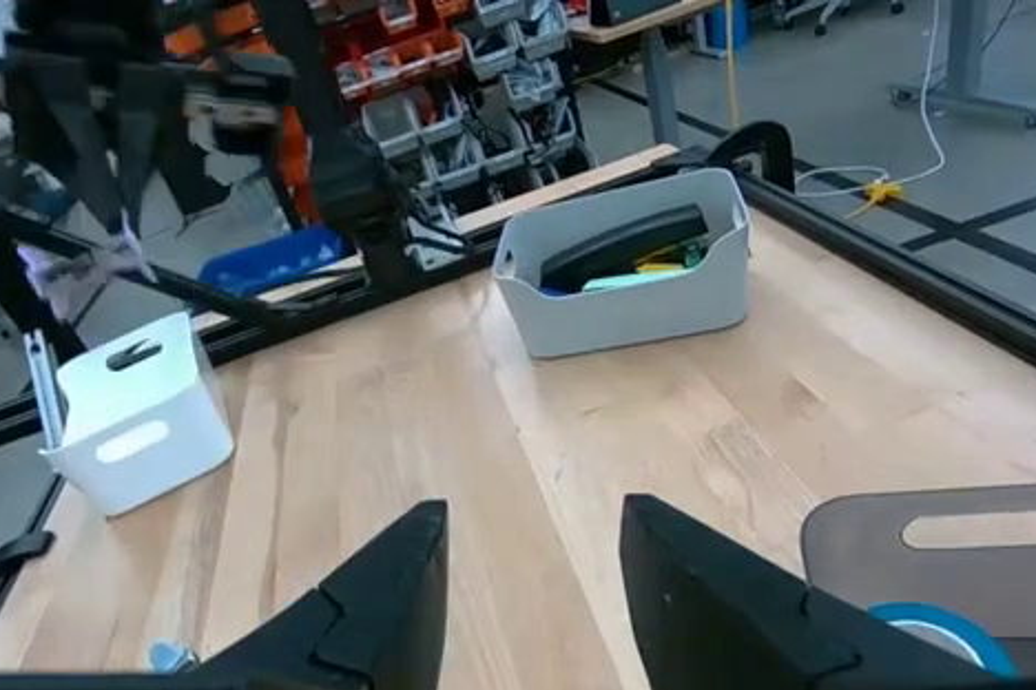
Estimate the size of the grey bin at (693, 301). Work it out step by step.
Real size ≈ 18.2 cm
Opposite edges: (503, 298), (746, 240)
Size in pixels = √((746 − 503)² + (298 − 240)²) = 250 px
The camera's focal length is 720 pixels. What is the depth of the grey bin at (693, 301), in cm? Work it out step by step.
Distance from the camera = focal length × real size ÷ size in pixels = 720 × 18.2 ÷ 250 = 52.4 cm
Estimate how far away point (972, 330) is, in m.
0.46
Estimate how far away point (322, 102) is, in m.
0.67
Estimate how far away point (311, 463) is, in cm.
58.0
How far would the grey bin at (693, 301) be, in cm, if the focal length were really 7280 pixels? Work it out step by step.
Distance from the camera = focal length × real size ÷ size in pixels = 7280 × 18.2 ÷ 250 = 530.0 cm
